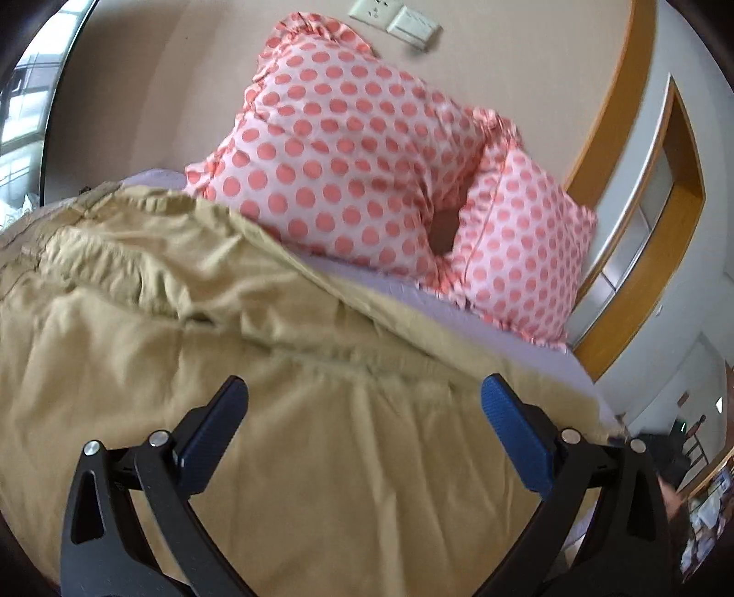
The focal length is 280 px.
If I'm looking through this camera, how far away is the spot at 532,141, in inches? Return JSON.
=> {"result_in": 20.1}
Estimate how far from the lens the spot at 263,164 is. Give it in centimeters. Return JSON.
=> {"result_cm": 33.0}
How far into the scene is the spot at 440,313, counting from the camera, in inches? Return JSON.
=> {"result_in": 17.0}
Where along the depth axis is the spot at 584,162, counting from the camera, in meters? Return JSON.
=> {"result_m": 0.530}
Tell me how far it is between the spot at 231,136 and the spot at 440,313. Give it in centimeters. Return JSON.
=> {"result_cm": 44.4}
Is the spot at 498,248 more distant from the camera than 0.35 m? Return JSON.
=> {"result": true}
